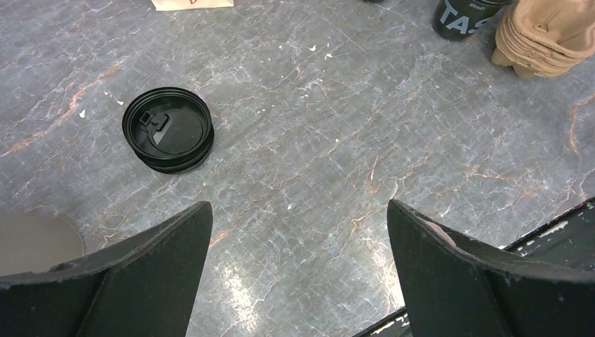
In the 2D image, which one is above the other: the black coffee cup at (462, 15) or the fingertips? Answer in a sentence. In the 2D image, the black coffee cup at (462, 15) is above the fingertips.
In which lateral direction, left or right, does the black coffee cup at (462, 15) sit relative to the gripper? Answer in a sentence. Relative to my fingers, the black coffee cup at (462, 15) is on my right.
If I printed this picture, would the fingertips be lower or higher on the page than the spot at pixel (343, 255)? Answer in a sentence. In the picture, the fingertips appear higher than the spot at pixel (343, 255).
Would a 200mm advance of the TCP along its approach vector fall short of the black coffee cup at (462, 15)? yes
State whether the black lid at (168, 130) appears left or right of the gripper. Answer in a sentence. To line up with the black lid at (168, 130), the gripper must shift left.
